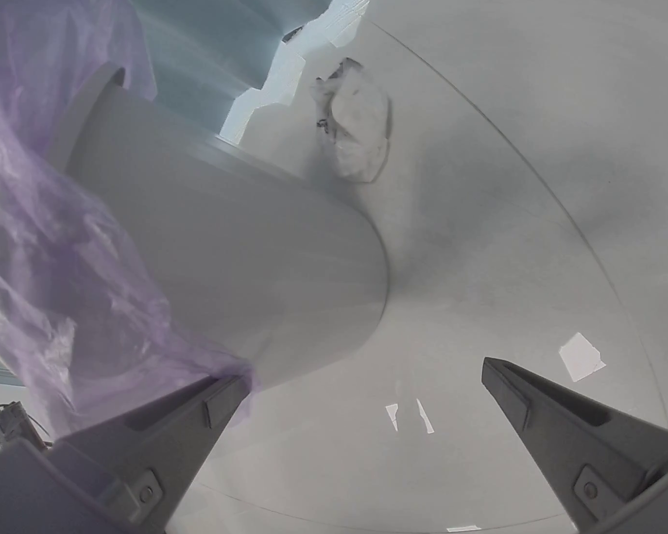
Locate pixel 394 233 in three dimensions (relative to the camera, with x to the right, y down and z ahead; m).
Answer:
(0.058, -0.032, 0.235)

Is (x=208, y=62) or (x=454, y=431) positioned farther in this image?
(x=208, y=62)

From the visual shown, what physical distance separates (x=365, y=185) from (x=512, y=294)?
182mm

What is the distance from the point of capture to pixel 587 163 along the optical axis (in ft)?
0.393

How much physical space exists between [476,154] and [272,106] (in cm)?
38.1

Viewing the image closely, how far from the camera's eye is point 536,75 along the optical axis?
14.0cm

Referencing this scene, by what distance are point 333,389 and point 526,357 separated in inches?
7.80

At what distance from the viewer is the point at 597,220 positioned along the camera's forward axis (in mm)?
116

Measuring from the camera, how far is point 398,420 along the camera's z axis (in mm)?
209

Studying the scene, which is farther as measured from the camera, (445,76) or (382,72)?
(382,72)

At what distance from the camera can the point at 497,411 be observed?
0.500ft

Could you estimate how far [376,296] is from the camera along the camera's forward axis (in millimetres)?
219

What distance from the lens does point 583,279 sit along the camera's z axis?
122 millimetres

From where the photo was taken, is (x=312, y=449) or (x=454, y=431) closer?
(x=454, y=431)

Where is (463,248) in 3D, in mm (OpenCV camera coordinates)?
(108, -14, 191)

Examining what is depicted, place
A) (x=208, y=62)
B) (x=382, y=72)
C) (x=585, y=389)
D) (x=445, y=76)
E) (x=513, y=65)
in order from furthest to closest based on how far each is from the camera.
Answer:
(x=208, y=62)
(x=382, y=72)
(x=445, y=76)
(x=513, y=65)
(x=585, y=389)

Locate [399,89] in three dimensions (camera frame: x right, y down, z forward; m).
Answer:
(0.070, -0.204, 0.240)

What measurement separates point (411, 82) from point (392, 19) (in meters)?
0.132

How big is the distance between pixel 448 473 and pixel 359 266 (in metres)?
0.200

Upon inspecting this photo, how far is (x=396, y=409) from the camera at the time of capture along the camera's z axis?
213 millimetres

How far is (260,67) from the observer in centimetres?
37.6

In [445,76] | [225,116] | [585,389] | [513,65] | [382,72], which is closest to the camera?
[585,389]

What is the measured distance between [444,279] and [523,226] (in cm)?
7.8
